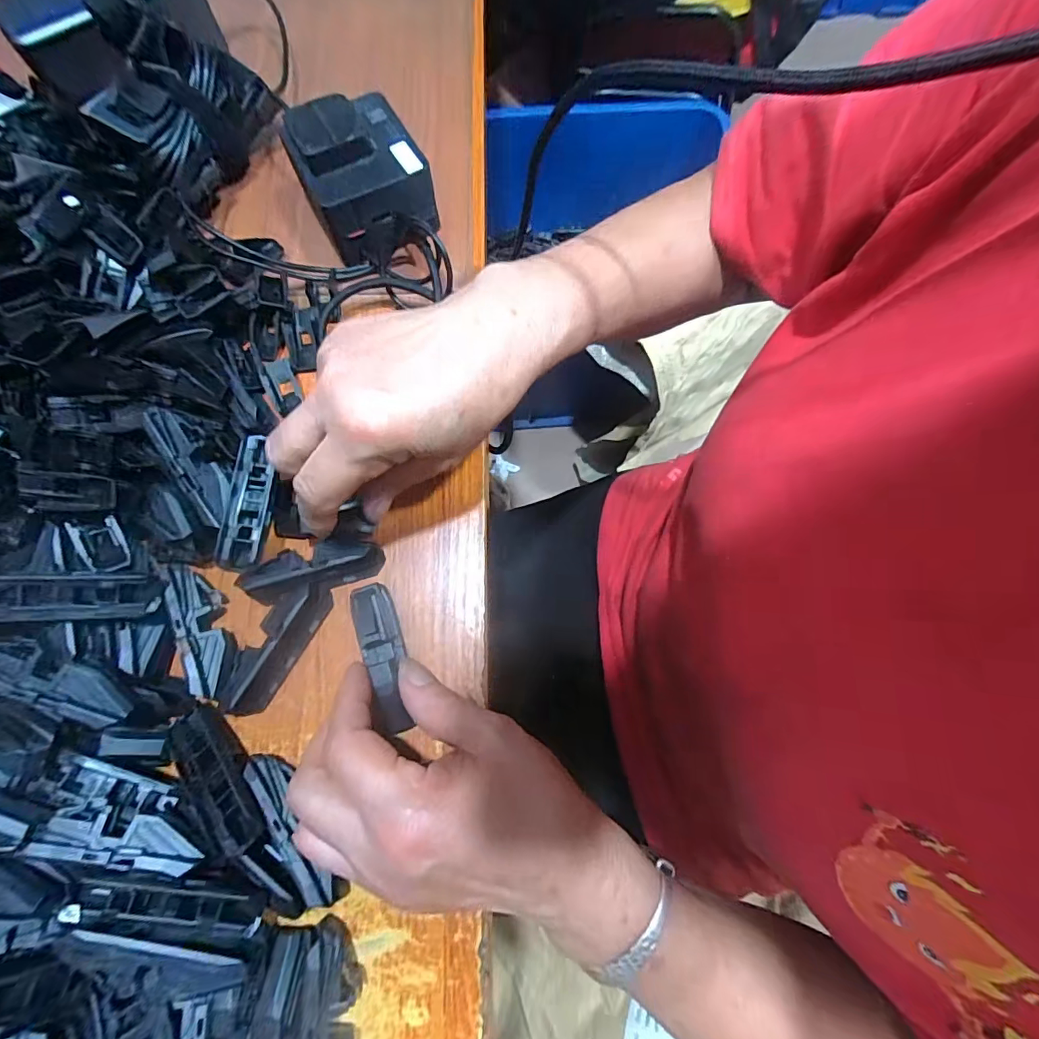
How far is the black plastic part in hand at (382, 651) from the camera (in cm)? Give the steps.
Opposite edges: (368, 585), (402, 733)
Real span ≈ 7.8 cm
Apparent span = √((402 − 368)² + (733 − 585)²) = 152 px
Focal length ≈ 480 px
Depth = focal length × real span ÷ apparent span = 480 × 7.8 ÷ 152 = 24.6 cm
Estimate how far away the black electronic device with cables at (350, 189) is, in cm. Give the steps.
Opposite edges: (312, 99), (391, 257)
Real span ≈ 11.2 cm
Apparent span = √((391 − 312)² + (257 − 99)²) = 177 px
Depth = focal length × real span ÷ apparent span = 480 × 11.2 ÷ 177 = 30.4 cm
